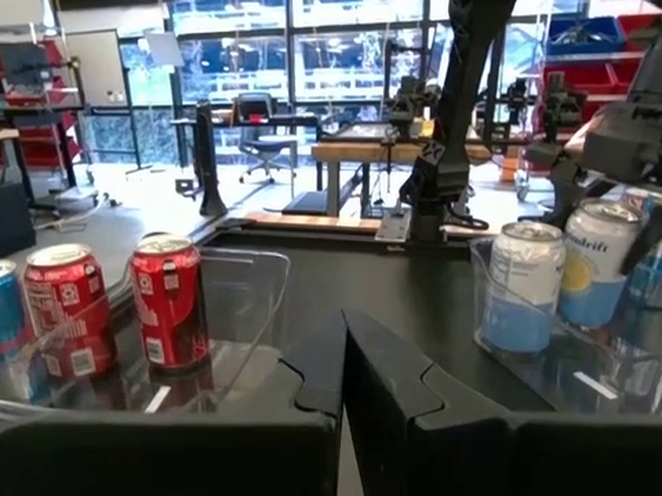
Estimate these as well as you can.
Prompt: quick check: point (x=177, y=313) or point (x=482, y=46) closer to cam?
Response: Point (x=177, y=313).

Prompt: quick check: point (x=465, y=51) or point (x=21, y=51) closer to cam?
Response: Point (x=465, y=51).

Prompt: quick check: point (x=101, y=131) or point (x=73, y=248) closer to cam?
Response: Point (x=73, y=248).

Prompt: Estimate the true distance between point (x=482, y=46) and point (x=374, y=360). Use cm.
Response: Approx. 62.0 cm.

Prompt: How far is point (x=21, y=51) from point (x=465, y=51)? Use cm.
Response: Approx. 418.2 cm.

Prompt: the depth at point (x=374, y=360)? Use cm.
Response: Approx. 7.7 cm.

